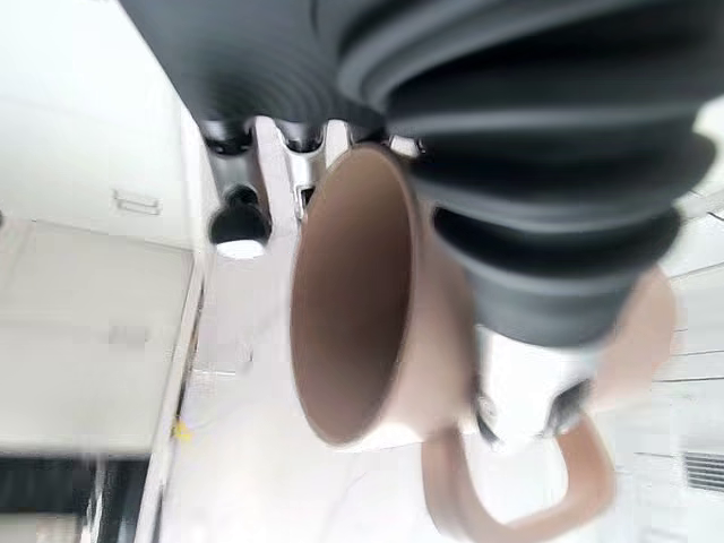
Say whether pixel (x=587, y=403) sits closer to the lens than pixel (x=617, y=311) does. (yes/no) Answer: no
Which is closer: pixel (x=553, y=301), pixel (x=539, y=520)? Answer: pixel (x=553, y=301)
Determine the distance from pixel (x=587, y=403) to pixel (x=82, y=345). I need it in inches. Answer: roughly 58.8 in
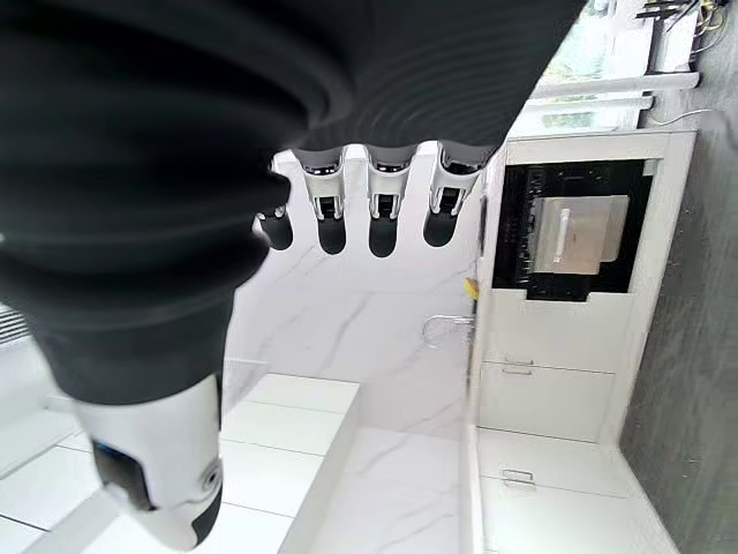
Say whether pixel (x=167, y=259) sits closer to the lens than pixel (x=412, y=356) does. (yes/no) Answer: yes
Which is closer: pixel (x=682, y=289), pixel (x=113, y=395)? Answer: pixel (x=113, y=395)
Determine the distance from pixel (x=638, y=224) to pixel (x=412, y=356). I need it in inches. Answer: roughly 45.9 in
